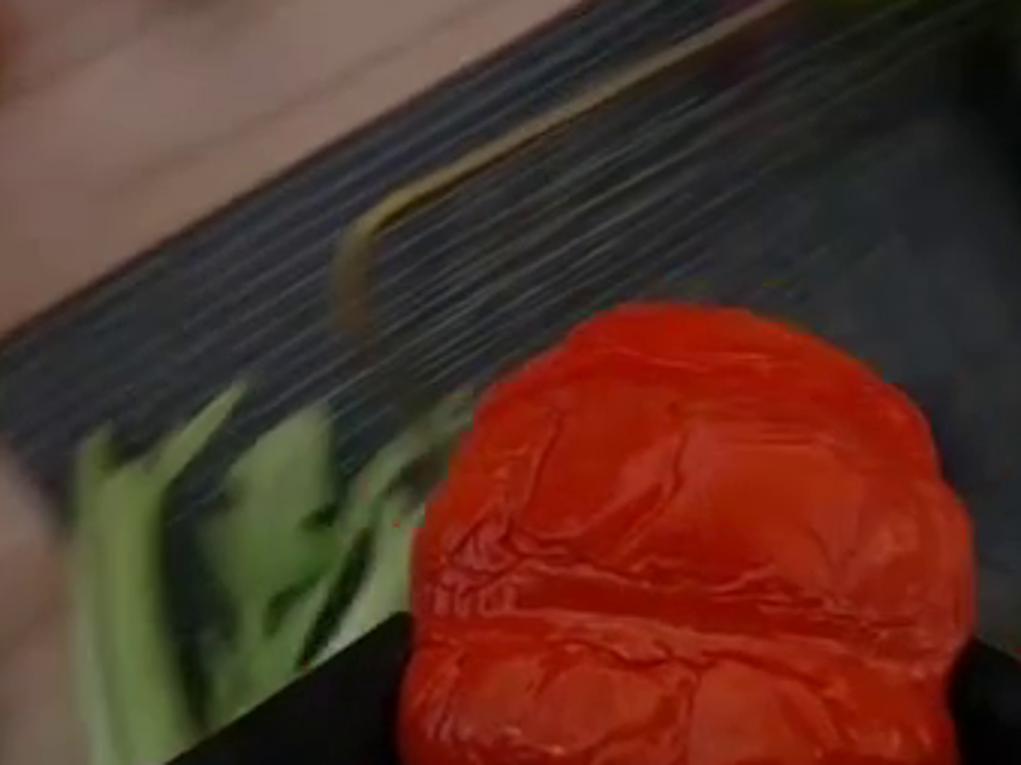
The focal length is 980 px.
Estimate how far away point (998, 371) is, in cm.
38.8
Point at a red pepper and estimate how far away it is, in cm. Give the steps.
Pixel: (694, 540)
Edge pixels: (416, 655), (944, 692)
Size in pixels = sqrt((944 - 416)^2 + (692 - 655)^2) = 529 px
True size: about 4.6 cm
Distance from the camera = focal length * true size / size in pixels = 980 * 4.6 / 529 = 8.5 cm
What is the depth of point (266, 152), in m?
0.32
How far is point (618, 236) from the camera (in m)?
0.35
